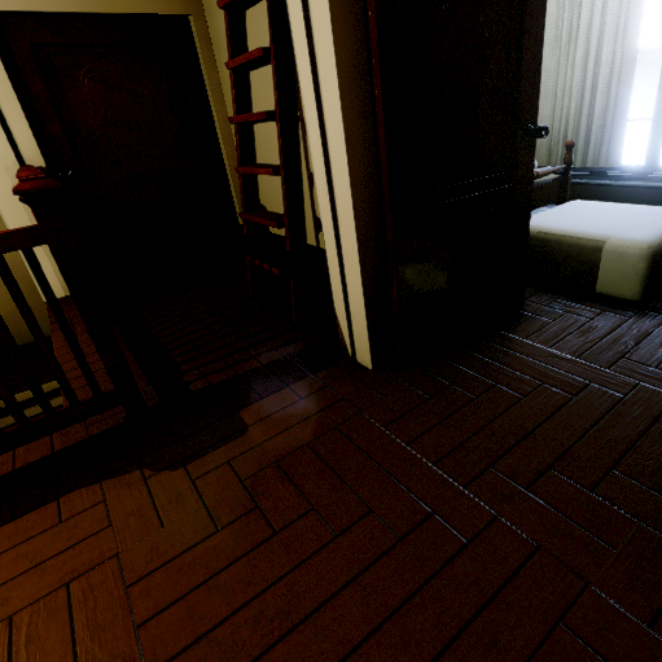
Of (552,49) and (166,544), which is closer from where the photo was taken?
(166,544)

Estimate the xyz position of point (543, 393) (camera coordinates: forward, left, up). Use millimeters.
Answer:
(1749, -936, -273)

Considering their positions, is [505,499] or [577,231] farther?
[577,231]

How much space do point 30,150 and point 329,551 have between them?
3894 mm

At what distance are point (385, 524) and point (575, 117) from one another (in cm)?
446

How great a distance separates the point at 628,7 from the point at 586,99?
715 mm

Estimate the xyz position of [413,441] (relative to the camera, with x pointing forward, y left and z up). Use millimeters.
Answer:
(1624, -335, -436)

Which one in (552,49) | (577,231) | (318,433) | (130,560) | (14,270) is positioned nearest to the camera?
(130,560)

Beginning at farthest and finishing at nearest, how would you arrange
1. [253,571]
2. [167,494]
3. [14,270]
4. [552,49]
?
[14,270] > [552,49] > [167,494] > [253,571]

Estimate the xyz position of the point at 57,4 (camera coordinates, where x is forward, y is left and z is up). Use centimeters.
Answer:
(332, 206, 249)

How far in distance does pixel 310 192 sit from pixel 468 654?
315 cm

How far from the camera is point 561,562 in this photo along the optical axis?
3.66 ft

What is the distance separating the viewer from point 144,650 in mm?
1123

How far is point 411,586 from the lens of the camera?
44.8 inches

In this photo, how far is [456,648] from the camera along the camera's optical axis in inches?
38.9

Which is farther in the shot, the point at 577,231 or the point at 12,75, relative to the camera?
the point at 12,75

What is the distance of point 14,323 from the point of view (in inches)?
270

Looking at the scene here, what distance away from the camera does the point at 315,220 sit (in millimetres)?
3524

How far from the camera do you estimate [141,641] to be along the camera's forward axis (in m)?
1.14

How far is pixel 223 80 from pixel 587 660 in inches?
184

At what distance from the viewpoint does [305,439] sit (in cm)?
174

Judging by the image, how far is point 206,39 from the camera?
3.90 metres

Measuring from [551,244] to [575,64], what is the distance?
2548 millimetres
